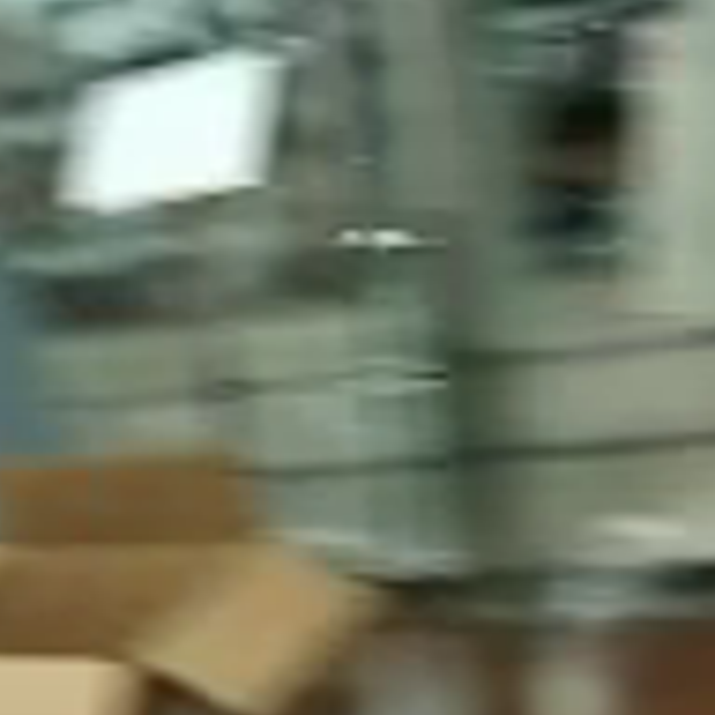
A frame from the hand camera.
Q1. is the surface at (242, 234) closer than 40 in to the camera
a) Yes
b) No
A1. b

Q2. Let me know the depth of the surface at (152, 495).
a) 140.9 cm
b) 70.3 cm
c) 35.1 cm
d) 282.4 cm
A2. a

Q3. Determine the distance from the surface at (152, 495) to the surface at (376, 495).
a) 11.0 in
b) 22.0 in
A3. a

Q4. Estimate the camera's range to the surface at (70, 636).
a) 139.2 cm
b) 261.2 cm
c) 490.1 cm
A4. a

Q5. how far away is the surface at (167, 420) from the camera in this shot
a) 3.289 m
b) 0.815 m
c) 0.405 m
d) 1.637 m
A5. d

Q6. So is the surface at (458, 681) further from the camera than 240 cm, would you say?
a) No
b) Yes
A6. a

